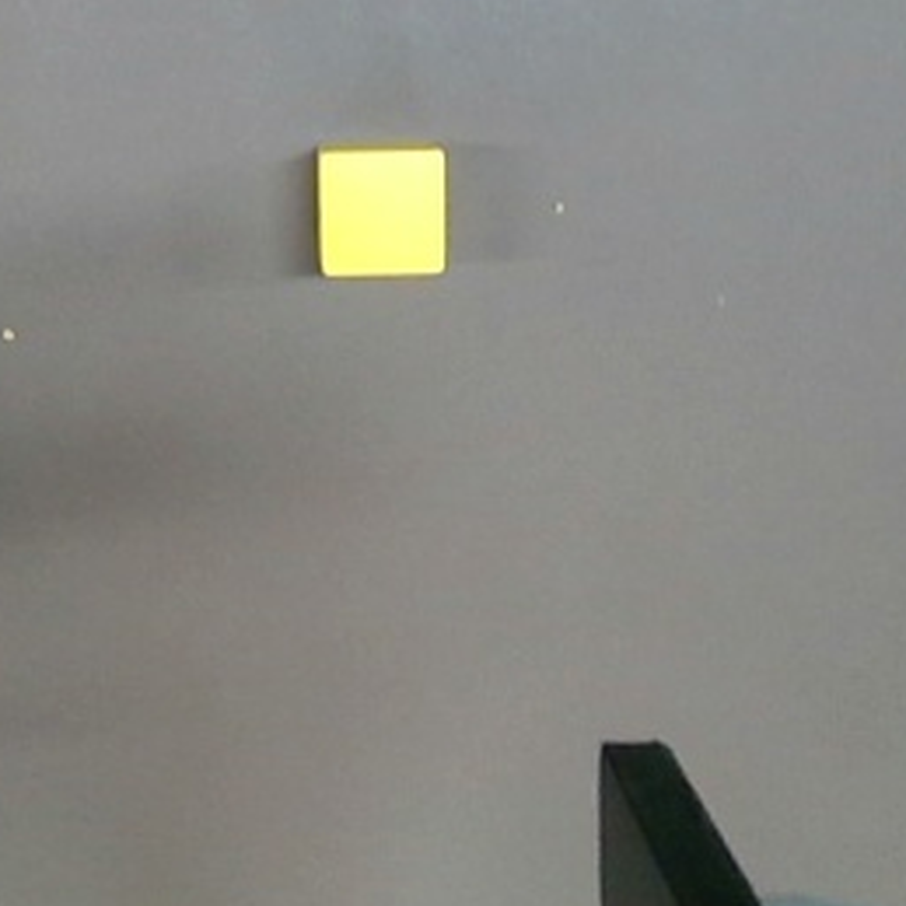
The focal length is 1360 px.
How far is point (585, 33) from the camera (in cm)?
57.0
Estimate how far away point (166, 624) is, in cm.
62.0
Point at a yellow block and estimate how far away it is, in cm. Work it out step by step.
Position in the image: (379, 194)
Edges: (320, 211), (446, 211)
Size in pixels = 446 − 320 = 126 px
Real size ≈ 5.1 cm
Distance from the camera = focal length × real size / size in pixels = 1360 × 5.1 / 126 = 55.0 cm
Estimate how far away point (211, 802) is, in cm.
63.7
